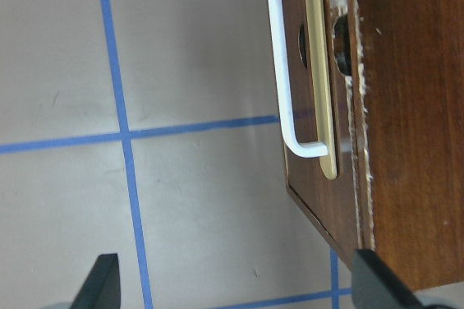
* **Vertical direction from the gripper's centerline to the white handle in wrist view:** Up
* **fingertip plane to the white handle:** 14 cm
* **lateral correction for the white handle:** Right
